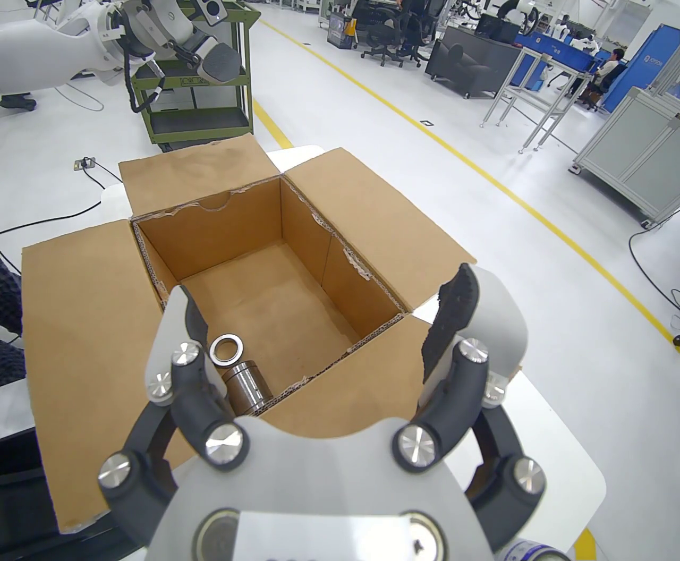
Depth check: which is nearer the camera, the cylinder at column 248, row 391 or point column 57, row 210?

The cylinder at column 248, row 391, I think.

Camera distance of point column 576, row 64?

78.1 inches from the camera.

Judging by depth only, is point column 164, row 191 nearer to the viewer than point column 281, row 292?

Yes

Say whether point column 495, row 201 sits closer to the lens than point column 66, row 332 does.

No

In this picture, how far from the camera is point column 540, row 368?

Close to 43.9 inches.

